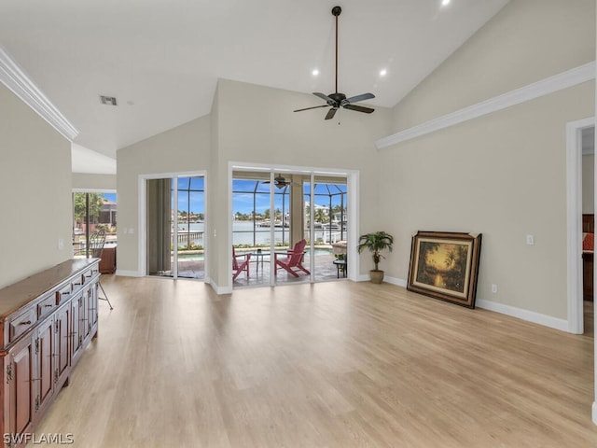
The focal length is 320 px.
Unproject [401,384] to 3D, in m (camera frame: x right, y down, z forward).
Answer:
(0.90, 1.40, 2.75)

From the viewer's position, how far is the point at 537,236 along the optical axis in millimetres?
4398

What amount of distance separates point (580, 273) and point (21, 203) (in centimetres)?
641

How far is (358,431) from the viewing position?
2143mm

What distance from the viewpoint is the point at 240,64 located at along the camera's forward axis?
219 inches

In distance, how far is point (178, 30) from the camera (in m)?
4.41

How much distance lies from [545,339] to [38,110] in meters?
6.34

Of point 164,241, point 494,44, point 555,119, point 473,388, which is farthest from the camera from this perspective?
point 164,241

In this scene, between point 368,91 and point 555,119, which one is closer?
point 555,119

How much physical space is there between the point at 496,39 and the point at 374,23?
6.52 ft

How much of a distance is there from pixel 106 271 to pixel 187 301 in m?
4.12

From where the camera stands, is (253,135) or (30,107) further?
(253,135)

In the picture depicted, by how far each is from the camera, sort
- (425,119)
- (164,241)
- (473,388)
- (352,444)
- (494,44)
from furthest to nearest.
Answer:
(164,241)
(425,119)
(494,44)
(473,388)
(352,444)

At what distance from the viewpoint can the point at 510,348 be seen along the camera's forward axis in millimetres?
3518

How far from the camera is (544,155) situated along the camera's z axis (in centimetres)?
432

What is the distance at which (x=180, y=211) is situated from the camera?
295 inches

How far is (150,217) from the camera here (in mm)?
7832

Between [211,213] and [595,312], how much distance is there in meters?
6.37

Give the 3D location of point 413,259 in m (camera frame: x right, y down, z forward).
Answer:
(2.32, 0.70, 6.35)

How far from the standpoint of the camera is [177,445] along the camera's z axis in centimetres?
200

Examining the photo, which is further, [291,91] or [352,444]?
[291,91]

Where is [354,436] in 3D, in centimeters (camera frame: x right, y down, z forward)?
(37, 141, 209)

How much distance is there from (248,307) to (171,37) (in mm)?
4202
